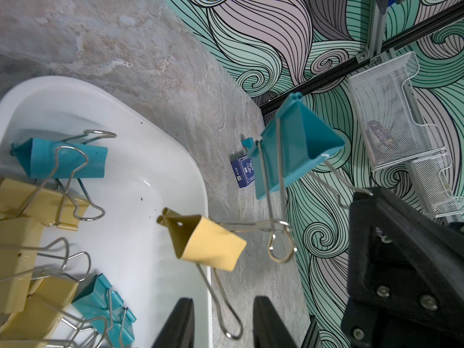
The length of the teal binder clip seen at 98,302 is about 2.2 in.
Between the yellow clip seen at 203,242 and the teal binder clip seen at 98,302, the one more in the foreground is the yellow clip.
